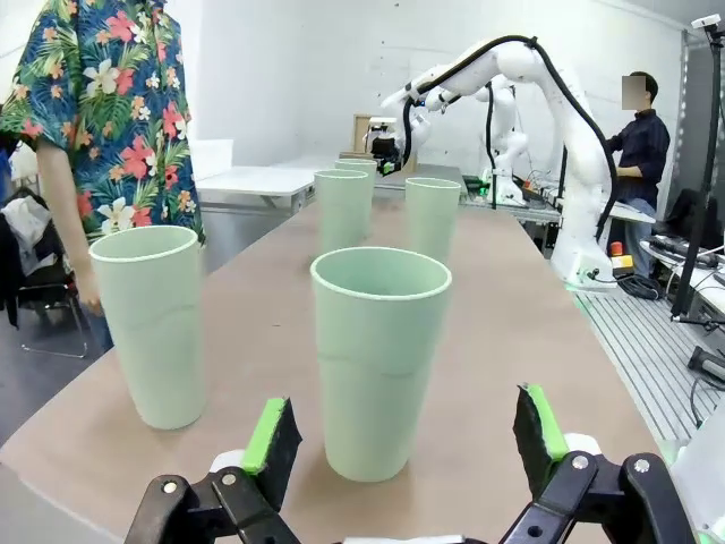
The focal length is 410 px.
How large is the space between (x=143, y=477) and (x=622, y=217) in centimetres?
231.4

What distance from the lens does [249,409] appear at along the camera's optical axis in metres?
0.36

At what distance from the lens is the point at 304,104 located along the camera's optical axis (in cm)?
368.8

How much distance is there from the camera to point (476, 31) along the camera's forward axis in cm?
315.0

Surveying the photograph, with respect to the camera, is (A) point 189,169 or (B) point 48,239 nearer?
(A) point 189,169

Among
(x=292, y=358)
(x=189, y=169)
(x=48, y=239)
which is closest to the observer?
(x=292, y=358)

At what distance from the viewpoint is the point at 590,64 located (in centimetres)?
298.4

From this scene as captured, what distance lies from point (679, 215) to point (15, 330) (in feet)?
15.16

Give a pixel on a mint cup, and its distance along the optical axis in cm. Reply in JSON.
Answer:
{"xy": [378, 357], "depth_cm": 23.8}

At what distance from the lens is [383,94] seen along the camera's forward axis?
11.676 feet

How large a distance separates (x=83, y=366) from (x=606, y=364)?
221.5 centimetres

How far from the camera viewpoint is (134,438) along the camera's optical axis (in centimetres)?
30.2

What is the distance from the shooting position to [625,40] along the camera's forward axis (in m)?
2.78

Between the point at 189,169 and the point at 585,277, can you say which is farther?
the point at 585,277

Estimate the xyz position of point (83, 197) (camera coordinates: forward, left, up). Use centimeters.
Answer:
(68.1, 56.3, 16.2)

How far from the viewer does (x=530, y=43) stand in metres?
0.92

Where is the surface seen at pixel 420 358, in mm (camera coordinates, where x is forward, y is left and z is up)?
(248, -35, -49)

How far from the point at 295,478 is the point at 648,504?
273 mm
